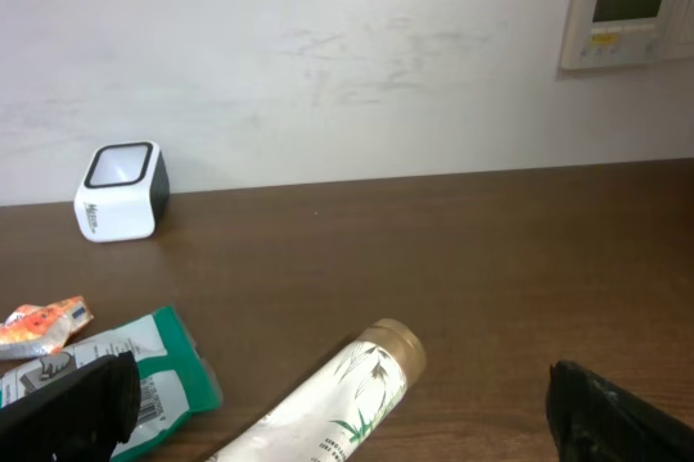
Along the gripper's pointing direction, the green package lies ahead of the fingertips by 15 cm.
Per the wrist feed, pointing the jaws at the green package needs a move down.
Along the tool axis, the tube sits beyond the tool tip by 10 cm.
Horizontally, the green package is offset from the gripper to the left.
